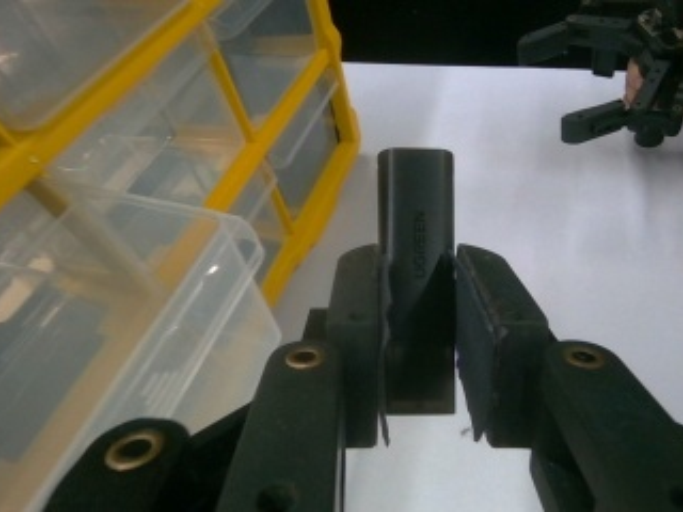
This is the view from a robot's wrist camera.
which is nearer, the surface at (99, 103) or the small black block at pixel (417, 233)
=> the small black block at pixel (417, 233)
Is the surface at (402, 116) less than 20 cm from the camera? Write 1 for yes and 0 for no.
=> 0
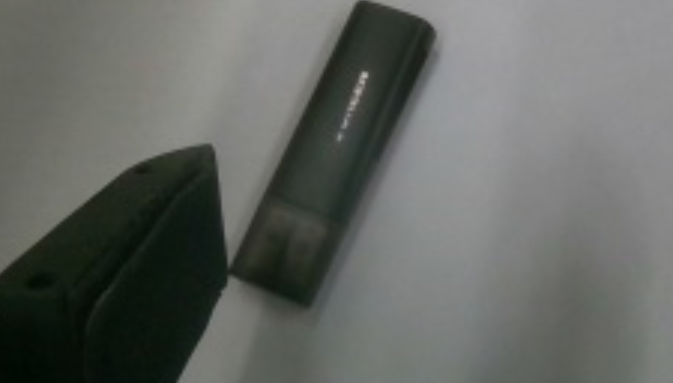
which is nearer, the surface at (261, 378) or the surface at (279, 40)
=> the surface at (261, 378)
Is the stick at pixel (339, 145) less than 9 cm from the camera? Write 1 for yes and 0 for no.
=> 0
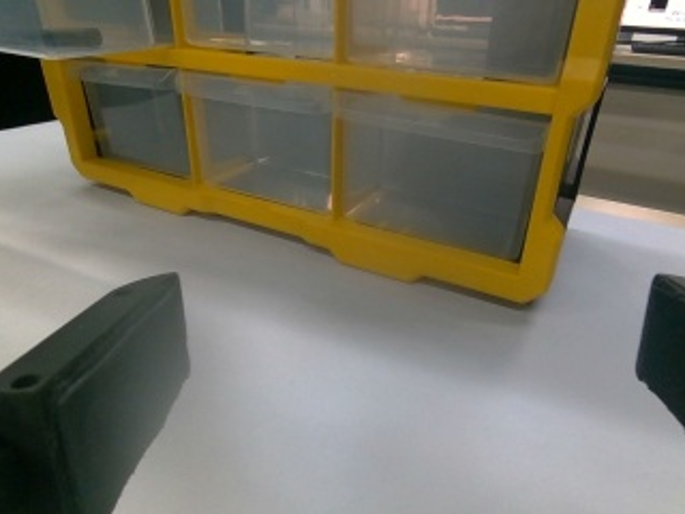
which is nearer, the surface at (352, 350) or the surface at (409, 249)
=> the surface at (352, 350)
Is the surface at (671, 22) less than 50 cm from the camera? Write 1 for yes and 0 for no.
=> 0
